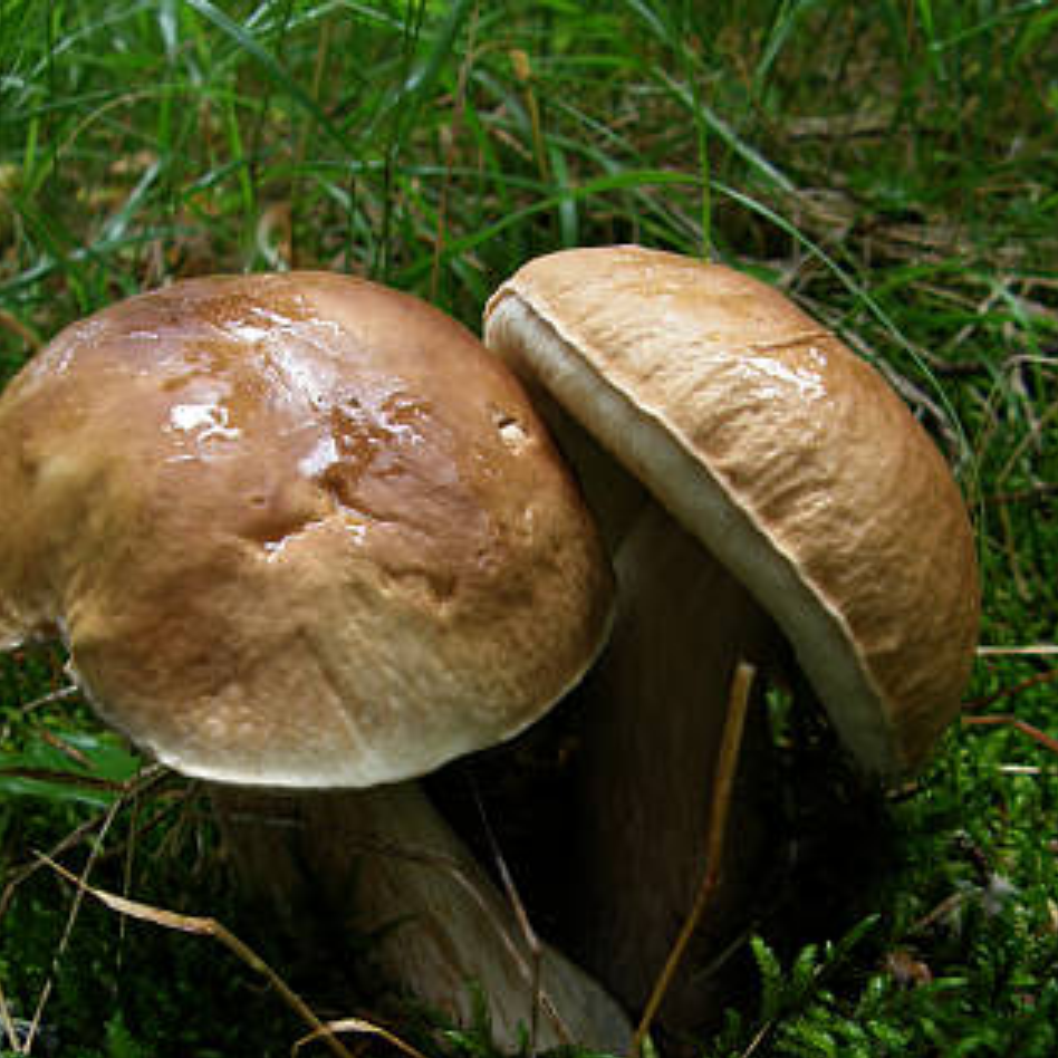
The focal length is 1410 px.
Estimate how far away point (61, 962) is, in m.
0.224
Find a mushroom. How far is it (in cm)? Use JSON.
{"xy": [306, 600], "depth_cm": 17.7}
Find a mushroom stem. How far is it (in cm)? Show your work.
Position in the image: (671, 771)
Edge pixels: (664, 510), (664, 1026)
Span in the image = 1026 - 510 = 516 px
True span ≈ 8.8 cm
Depth = focal length × true span / span in the image = 1410 × 8.8 / 516 = 24.0 cm
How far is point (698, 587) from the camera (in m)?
0.228
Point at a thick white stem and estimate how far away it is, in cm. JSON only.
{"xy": [436, 932], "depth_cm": 22.5}
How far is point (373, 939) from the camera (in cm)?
22.4
